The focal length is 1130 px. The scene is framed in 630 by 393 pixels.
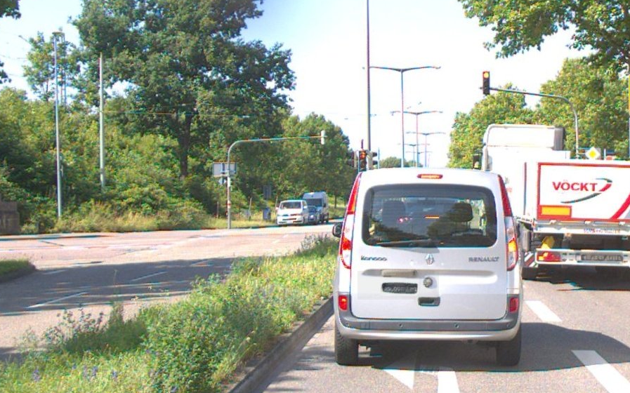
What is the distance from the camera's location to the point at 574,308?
1596 centimetres

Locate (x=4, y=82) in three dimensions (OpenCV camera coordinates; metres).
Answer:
(-7.90, -2.79, 30.31)

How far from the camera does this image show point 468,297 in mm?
9830

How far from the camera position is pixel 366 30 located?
136ft

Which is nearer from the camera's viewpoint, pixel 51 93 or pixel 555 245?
pixel 555 245

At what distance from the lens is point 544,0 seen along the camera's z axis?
33.3 m

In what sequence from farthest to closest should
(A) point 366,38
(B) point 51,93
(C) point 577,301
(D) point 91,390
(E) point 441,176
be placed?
1. (B) point 51,93
2. (A) point 366,38
3. (C) point 577,301
4. (E) point 441,176
5. (D) point 91,390

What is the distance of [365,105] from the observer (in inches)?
1622

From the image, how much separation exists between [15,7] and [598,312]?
1845cm

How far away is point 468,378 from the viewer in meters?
9.55

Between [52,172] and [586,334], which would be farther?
[52,172]

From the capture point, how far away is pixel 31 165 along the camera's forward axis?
64476mm

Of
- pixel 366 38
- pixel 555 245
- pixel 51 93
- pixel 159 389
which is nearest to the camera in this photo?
pixel 159 389

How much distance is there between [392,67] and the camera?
7708cm

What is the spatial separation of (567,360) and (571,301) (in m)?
6.79

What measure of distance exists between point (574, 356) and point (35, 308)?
10387 mm

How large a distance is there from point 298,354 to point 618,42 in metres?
27.5

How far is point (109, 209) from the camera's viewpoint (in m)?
65.5

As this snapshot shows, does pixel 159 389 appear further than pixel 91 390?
No

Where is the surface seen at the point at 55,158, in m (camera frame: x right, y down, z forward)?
(-14.26, -2.03, 64.95)

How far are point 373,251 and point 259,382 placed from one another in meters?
1.50

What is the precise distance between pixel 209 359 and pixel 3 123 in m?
60.7

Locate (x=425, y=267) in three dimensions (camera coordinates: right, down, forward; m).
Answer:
(0.97, 0.59, 9.90)
